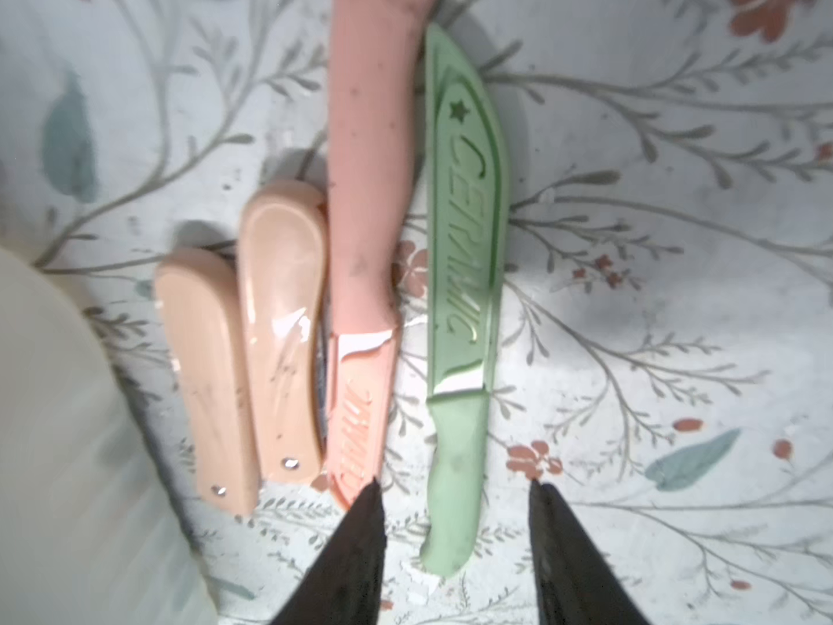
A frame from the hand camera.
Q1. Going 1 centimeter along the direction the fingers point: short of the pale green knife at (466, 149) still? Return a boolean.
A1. True

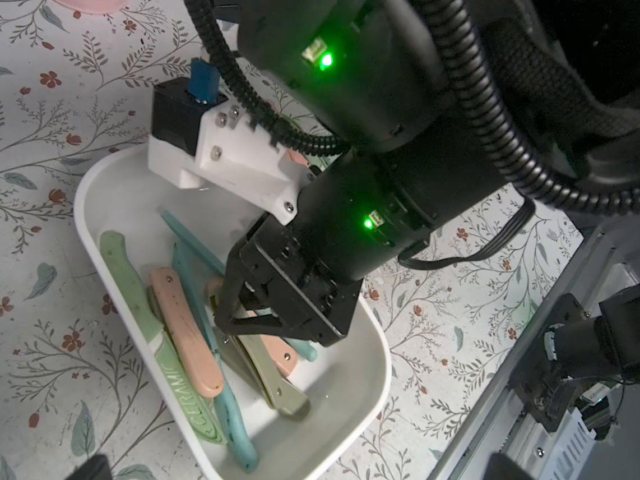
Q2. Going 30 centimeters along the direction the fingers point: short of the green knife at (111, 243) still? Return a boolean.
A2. False

